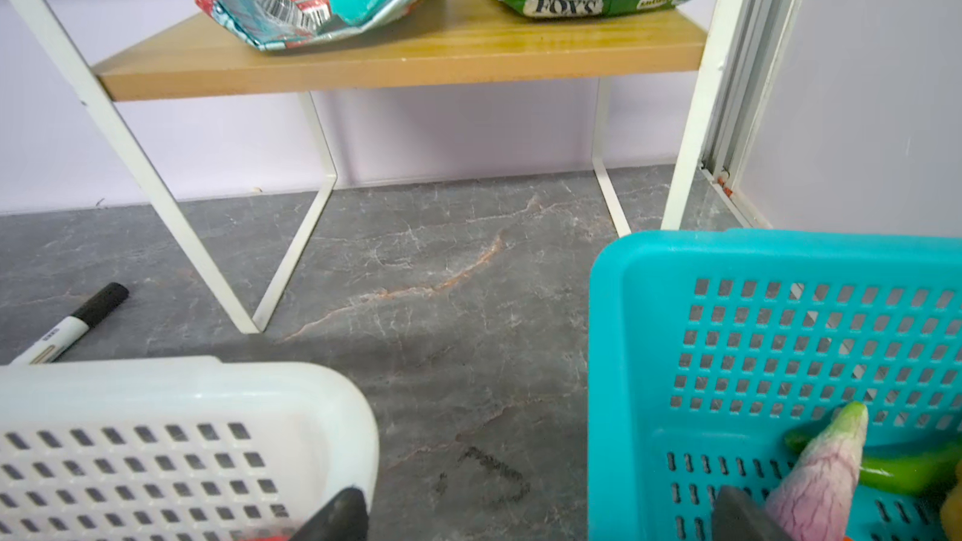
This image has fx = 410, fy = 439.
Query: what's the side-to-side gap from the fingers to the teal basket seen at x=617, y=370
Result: 1.1 in to the right
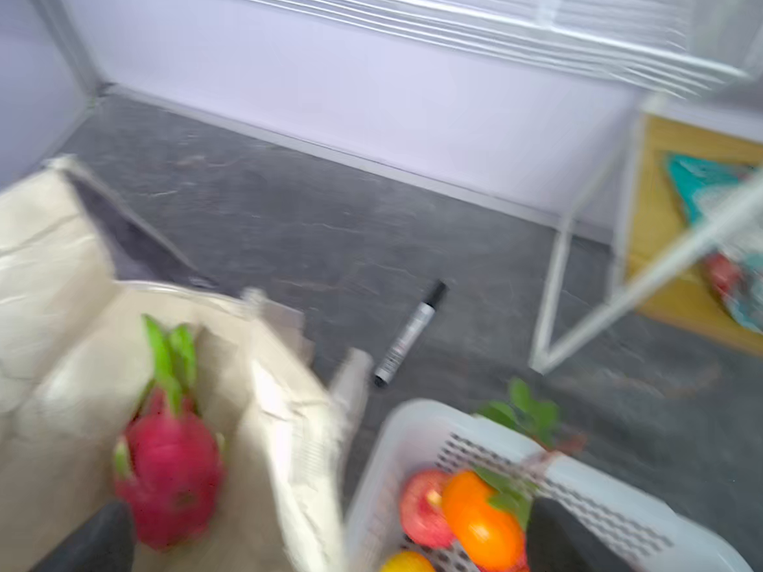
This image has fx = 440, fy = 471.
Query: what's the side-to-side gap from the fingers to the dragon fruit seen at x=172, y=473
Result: 4.9 in to the left
